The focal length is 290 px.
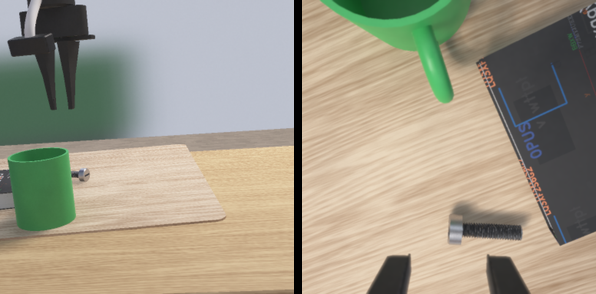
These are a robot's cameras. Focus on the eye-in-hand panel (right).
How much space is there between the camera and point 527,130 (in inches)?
7.59

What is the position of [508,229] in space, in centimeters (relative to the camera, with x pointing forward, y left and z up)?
(21.9, -4.4, -6.1)

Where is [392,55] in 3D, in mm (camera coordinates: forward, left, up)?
(208, 40, 65)

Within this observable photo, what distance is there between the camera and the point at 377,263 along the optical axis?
0.243 meters

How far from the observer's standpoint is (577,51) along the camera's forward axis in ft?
0.598

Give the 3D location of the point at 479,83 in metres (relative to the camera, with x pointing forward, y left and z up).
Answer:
(0.211, -0.022, 0.046)

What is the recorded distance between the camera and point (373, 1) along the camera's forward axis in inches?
7.76

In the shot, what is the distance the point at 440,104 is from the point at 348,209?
0.111m

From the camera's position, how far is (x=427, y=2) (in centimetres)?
19.7

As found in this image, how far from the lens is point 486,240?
0.238 m

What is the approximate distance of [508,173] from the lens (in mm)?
226

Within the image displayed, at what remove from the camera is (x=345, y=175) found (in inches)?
8.96

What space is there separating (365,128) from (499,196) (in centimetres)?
11.5

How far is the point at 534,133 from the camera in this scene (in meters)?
0.193

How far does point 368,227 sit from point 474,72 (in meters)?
0.147

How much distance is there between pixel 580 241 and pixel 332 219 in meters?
0.200

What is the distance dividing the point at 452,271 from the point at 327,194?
118 millimetres
